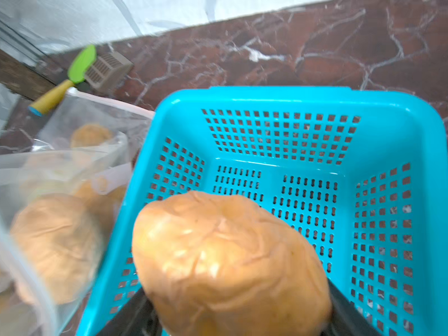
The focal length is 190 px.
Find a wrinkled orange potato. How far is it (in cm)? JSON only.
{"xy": [230, 261], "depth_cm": 6.1}
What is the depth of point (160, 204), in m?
0.08
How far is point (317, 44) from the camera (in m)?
0.31
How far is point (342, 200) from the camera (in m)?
0.23
